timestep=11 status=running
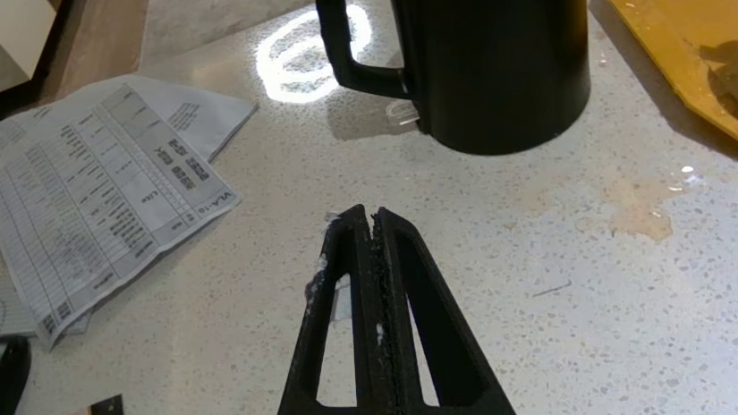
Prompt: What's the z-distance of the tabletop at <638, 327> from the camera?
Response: roughly 354 mm

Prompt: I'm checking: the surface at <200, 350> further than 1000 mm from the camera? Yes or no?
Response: no

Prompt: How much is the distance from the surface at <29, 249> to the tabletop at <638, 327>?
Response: roughly 515 mm

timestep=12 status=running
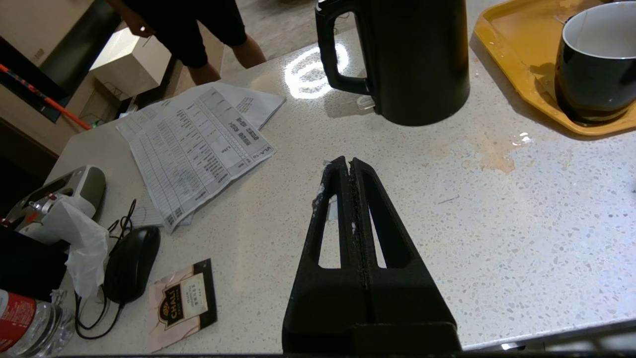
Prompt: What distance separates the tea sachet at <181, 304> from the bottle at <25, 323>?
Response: roughly 195 mm

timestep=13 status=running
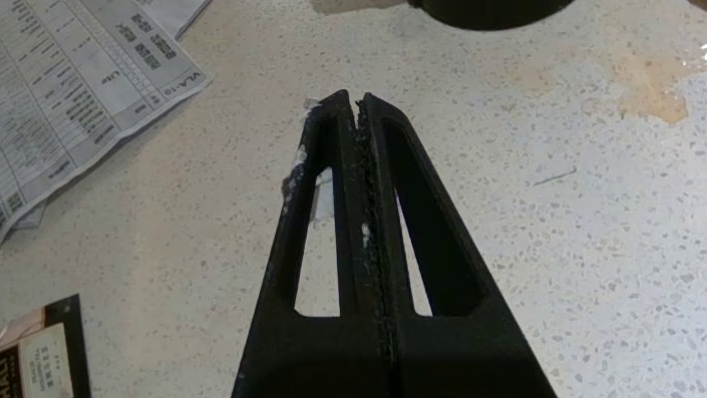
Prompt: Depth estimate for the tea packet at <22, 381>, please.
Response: roughly 415 mm

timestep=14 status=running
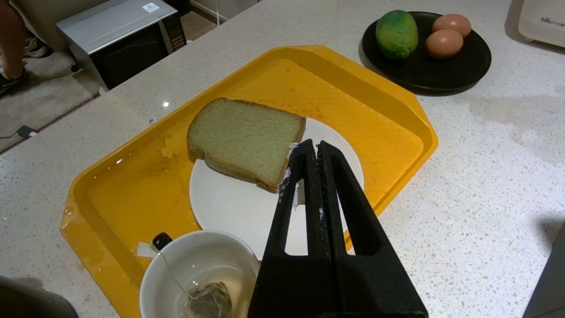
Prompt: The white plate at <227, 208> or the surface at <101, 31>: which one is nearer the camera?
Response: the white plate at <227, 208>

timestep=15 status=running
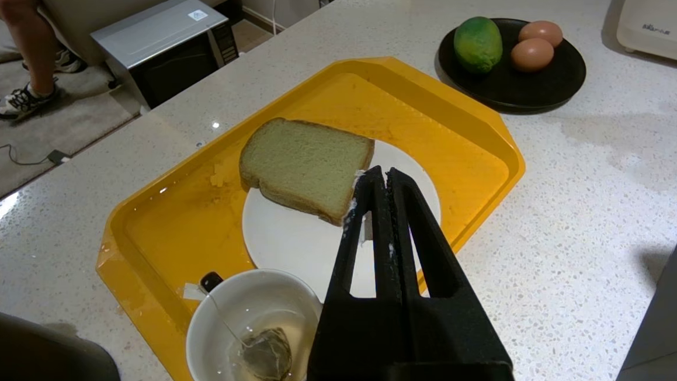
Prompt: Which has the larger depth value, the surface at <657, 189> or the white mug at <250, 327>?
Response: the surface at <657, 189>

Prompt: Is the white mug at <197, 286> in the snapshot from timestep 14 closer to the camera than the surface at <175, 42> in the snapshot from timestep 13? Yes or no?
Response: yes

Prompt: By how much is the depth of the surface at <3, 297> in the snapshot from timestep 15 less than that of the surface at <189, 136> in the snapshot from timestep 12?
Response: 225 mm

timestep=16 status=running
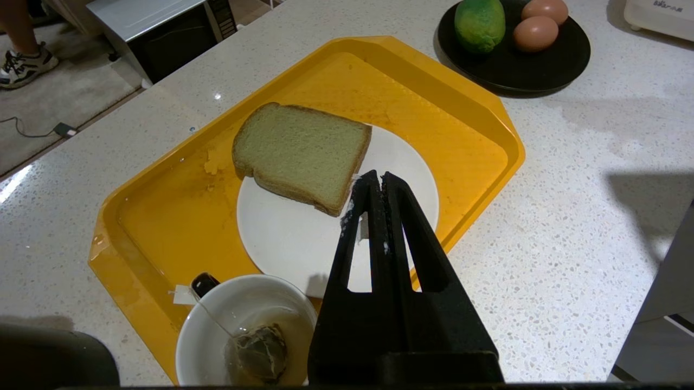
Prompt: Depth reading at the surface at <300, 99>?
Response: roughly 453 mm

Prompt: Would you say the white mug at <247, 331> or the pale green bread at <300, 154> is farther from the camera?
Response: the pale green bread

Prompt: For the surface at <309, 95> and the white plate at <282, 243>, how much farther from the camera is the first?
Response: roughly 113 mm

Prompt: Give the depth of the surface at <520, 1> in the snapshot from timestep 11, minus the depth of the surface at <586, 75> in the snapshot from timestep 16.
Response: -87 mm

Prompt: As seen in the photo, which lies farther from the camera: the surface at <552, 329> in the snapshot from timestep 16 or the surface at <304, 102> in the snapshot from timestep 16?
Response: the surface at <304, 102> in the snapshot from timestep 16

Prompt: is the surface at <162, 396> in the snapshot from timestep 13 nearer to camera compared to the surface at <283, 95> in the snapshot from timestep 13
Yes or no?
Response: yes

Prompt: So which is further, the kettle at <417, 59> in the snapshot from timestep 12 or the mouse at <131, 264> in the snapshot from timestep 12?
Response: the mouse

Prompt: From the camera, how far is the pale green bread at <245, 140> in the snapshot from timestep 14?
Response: roughly 418 mm

